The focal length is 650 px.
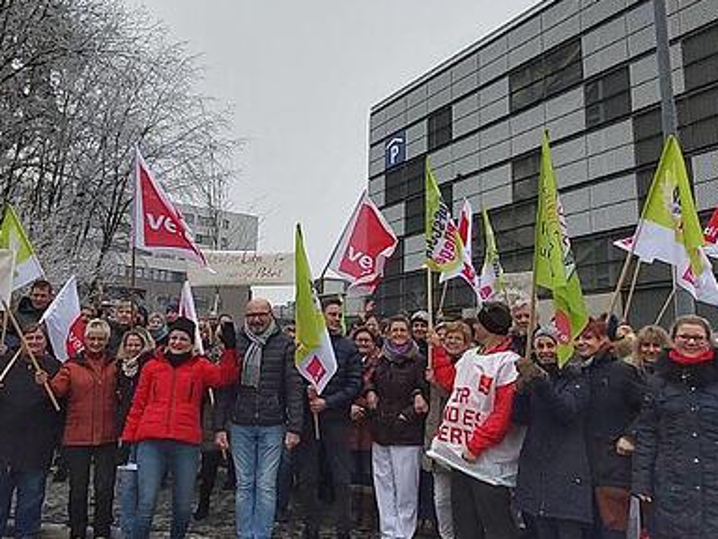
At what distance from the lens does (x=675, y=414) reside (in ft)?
12.6

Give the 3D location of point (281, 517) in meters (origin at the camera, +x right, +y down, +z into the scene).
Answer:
(-0.84, 2.62, 6.84)

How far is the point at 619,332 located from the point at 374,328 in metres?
2.49

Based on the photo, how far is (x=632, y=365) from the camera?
15.3 feet

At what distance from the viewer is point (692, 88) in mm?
27926

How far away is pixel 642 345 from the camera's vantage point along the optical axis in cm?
539

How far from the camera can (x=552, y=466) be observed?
443 cm

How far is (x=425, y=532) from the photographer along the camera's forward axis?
6.41 metres

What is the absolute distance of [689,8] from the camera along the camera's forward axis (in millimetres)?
28373

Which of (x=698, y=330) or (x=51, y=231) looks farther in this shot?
(x=51, y=231)

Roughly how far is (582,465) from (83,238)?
1684 centimetres

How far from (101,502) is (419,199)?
3736 centimetres

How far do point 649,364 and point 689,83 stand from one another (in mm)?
26939

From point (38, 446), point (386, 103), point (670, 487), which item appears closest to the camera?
point (670, 487)

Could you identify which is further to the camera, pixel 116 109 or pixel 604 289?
pixel 604 289

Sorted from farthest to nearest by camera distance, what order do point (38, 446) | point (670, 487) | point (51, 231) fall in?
point (51, 231), point (38, 446), point (670, 487)

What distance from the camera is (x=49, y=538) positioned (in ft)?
19.8

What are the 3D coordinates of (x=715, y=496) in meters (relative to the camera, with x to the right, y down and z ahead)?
(1.91, 1.22, 3.62)

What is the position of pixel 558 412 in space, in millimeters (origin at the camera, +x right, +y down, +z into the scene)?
(1312, 948, 4390)

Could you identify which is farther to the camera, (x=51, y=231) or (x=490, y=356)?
(x=51, y=231)

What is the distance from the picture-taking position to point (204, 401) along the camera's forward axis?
5446 millimetres

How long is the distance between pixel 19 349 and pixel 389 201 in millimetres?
40438

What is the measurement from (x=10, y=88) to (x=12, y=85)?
12cm
